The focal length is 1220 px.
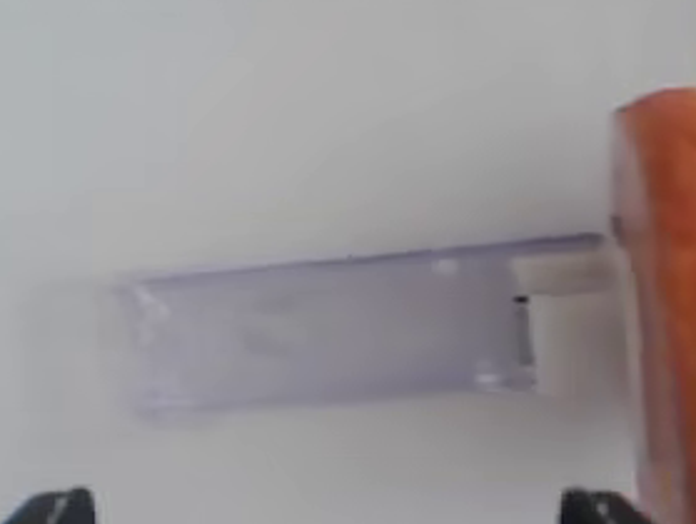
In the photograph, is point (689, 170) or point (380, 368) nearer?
point (689, 170)

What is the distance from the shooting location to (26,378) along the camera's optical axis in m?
0.294

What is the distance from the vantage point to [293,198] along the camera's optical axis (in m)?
0.279

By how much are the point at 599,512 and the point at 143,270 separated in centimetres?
19.1

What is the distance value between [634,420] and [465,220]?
0.247ft

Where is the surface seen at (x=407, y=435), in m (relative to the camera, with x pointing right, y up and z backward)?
(0.014, -0.040, -0.284)

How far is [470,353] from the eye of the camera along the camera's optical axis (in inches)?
10.97

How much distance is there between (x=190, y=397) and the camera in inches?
11.39

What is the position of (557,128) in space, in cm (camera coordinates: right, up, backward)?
(4.6, 2.9, -26.9)

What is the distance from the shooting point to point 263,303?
28.3 centimetres

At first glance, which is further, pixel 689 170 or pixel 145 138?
pixel 145 138

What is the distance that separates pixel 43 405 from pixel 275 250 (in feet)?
0.228

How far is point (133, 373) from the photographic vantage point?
290 mm

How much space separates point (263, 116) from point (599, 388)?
0.100 metres

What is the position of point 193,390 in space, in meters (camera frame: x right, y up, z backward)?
(-0.037, -0.030, -0.289)

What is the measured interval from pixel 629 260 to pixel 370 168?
0.283 ft

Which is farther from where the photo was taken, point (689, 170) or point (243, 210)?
point (243, 210)

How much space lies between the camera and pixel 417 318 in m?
0.279

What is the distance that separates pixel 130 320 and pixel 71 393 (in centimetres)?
2.4

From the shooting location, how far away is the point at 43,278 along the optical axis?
11.40 inches

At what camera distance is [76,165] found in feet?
0.934
